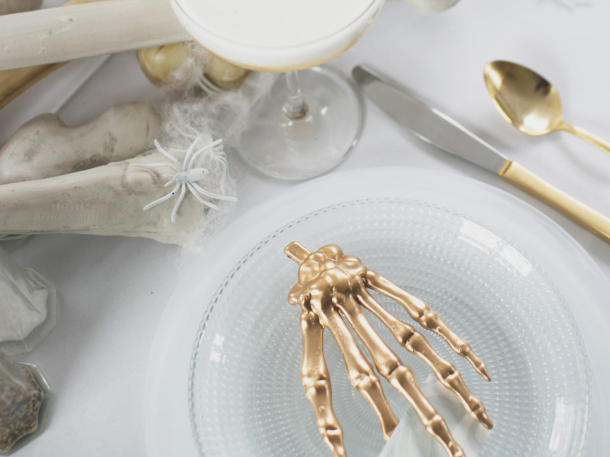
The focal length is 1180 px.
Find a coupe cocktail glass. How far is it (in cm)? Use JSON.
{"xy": [285, 5], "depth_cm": 56.3}
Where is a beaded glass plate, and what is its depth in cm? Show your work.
Location: (292, 447)
Opposite edges: (196, 444), (583, 352)
Apparent size = √((583 − 196)² + (444 − 352)²) = 398 px
True size ≈ 17.8 cm
Distance = focal length × true size / apparent size = 1180 × 17.8 / 398 = 52.8 cm
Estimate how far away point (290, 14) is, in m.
0.559
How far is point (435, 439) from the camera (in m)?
0.505
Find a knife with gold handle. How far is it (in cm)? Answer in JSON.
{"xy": [524, 179], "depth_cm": 62.5}
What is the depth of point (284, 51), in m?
0.531
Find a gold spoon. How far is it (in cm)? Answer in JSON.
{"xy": [548, 119], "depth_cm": 65.2}
